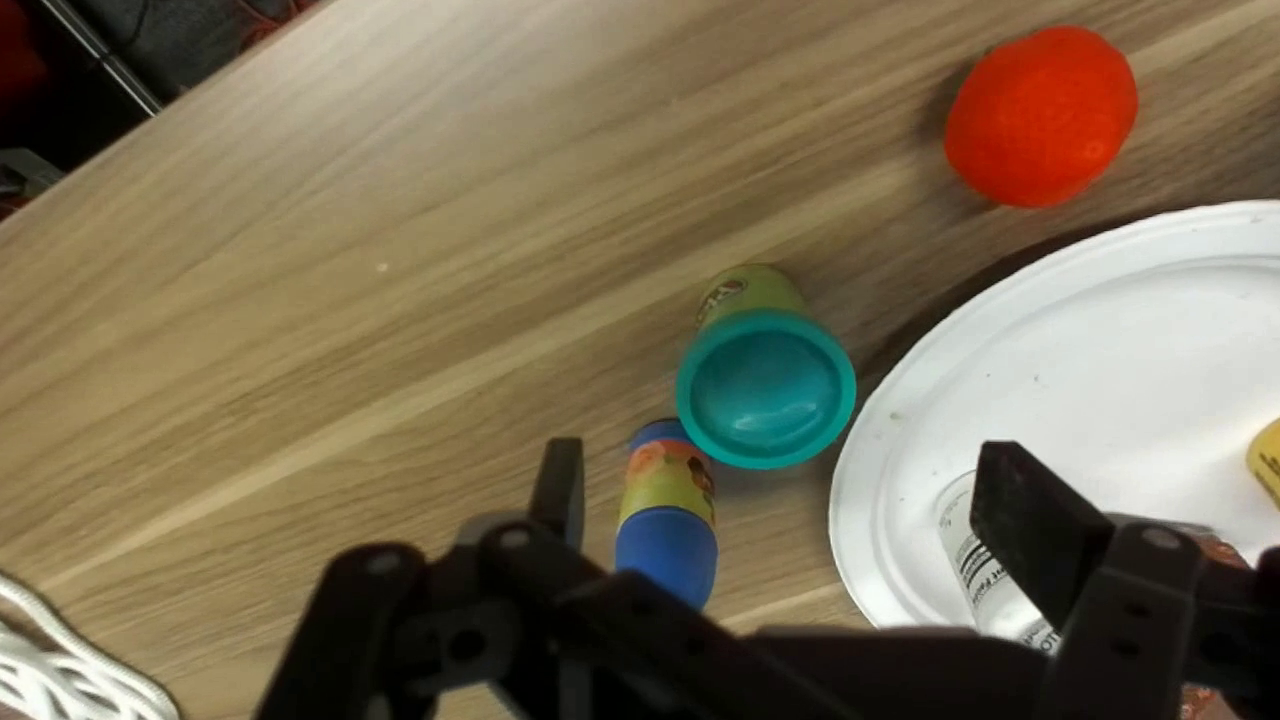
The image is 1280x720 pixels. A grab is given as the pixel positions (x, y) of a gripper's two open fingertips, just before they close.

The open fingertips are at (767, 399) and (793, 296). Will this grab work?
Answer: No

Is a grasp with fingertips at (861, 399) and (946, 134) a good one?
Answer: No

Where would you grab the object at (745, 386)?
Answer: [[646, 367], [872, 328]]

